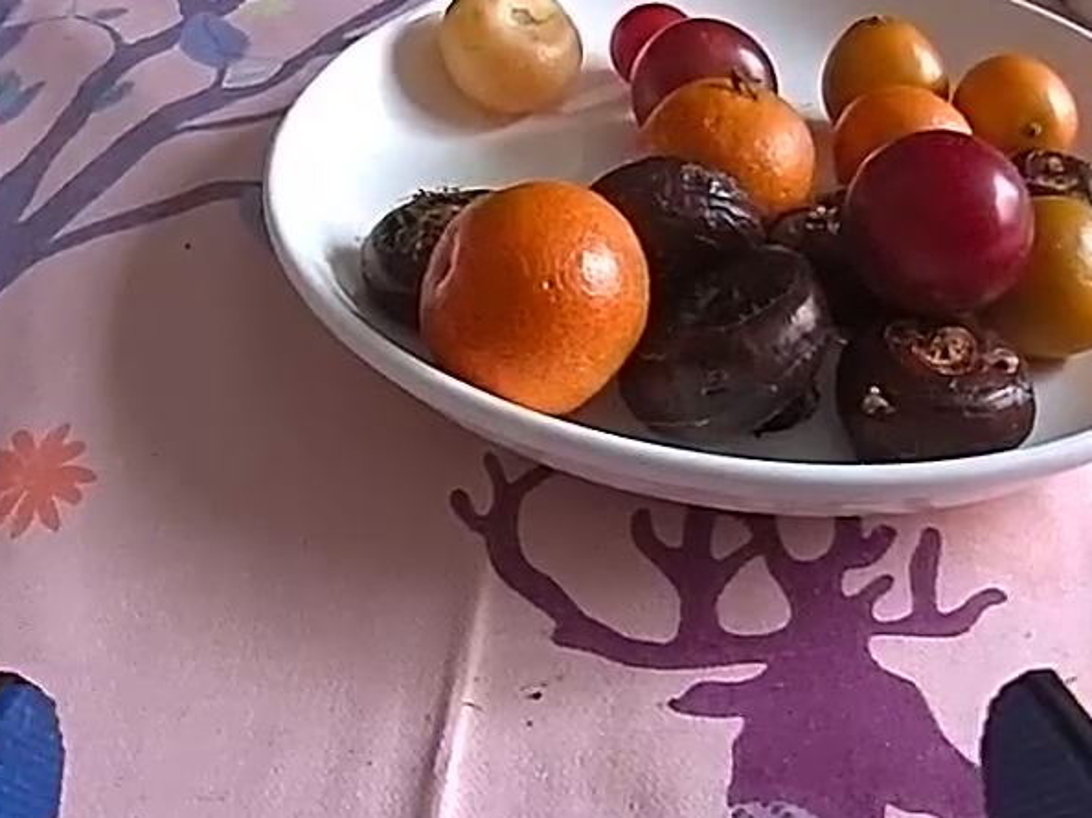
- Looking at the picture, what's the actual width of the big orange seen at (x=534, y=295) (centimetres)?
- 4.1 cm
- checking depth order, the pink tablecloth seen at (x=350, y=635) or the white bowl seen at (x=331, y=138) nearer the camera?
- the pink tablecloth
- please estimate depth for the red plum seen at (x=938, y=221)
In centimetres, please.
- 20.9 cm
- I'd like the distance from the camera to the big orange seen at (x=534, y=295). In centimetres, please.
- 20.2 cm
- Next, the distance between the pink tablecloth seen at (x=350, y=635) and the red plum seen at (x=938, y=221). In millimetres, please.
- 138 mm
